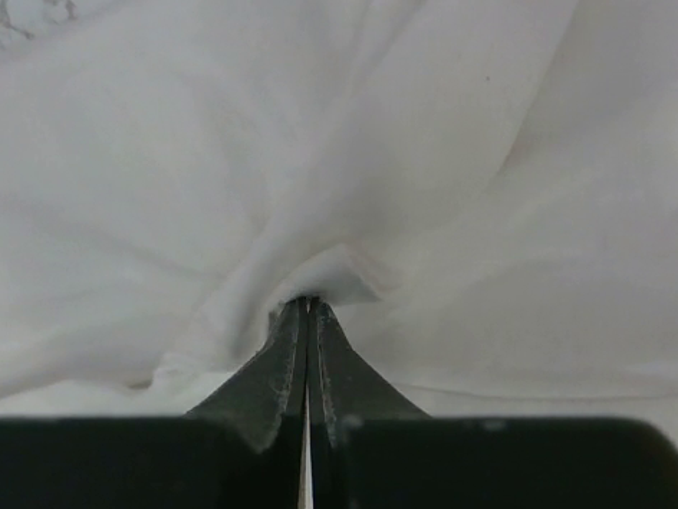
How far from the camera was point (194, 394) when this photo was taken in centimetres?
18.3

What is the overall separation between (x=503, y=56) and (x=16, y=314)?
0.179 meters

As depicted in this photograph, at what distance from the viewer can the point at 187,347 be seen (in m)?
0.184

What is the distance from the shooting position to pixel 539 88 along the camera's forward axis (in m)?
0.160

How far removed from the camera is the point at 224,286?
180 millimetres

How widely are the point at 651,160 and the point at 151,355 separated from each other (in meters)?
0.166

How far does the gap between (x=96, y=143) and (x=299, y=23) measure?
0.077m

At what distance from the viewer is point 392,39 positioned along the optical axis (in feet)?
0.546

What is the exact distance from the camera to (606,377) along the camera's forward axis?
0.552ft

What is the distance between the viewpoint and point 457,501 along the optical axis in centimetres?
3.1

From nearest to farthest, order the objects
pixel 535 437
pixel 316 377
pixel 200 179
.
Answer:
pixel 535 437
pixel 316 377
pixel 200 179

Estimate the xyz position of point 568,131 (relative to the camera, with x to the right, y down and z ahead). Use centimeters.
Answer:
(6.6, -3.6, 16.3)

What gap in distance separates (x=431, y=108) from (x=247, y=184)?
0.203ft

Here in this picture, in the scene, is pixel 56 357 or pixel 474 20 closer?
pixel 474 20

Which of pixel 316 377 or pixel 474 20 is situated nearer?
pixel 316 377

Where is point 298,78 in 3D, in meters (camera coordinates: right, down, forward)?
(-0.013, -0.055, 0.174)

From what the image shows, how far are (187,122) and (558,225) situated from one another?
119 mm

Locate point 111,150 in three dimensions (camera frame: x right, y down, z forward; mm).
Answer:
(-75, -34, 181)

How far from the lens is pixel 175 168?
18.0 centimetres

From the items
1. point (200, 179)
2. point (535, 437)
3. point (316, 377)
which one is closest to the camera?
point (535, 437)

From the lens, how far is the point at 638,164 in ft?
0.533

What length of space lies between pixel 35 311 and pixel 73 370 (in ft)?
0.080
